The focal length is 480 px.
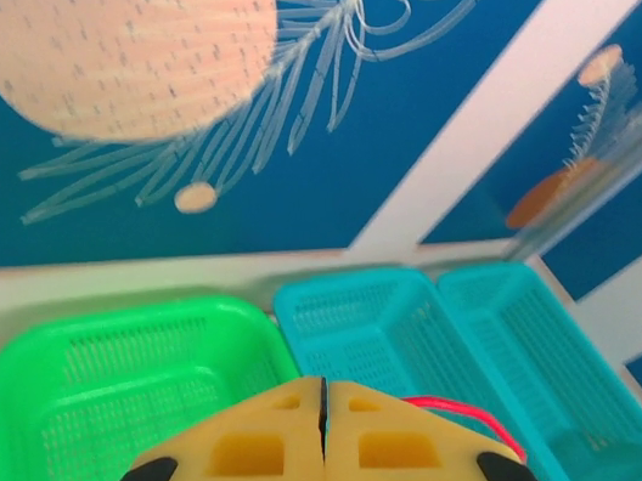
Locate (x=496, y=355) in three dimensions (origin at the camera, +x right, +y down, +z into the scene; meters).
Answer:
(0.292, 0.191, 0.800)

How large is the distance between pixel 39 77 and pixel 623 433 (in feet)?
2.78

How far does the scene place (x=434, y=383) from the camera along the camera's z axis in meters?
0.65

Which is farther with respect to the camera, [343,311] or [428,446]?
[343,311]

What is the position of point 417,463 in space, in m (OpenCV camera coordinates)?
(0.014, 0.033, 0.072)

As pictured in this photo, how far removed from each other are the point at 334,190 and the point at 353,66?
0.15 metres

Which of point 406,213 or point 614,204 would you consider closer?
point 406,213

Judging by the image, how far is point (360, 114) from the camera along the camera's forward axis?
411 mm

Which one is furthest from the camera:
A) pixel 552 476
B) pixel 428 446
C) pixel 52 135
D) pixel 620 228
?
pixel 620 228

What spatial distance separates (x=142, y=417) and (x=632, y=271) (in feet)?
2.31

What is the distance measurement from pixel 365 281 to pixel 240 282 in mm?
163

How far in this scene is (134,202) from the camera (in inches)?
15.09

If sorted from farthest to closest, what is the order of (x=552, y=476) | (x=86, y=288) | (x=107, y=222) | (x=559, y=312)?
(x=559, y=312), (x=552, y=476), (x=86, y=288), (x=107, y=222)

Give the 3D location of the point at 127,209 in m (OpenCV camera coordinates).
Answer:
(-0.157, -0.025, 0.386)

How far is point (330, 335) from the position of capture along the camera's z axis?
0.65 m

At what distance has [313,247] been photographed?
558 mm

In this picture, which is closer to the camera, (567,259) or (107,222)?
(107,222)

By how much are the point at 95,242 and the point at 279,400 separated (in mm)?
370

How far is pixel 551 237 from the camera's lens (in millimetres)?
803

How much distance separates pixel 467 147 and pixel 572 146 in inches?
8.09

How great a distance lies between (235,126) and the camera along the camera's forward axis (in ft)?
1.20

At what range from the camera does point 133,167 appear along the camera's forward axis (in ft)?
1.16

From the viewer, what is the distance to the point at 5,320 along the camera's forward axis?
43.1 centimetres
